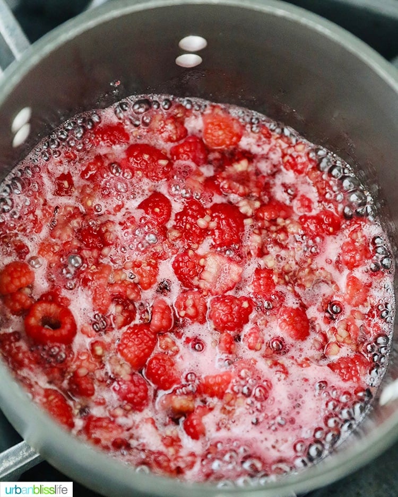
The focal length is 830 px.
Operator: Looking at the picture, what's the actual width of the raspberry at <50, 323>? I need it in cm.
Robot: 2.0 centimetres
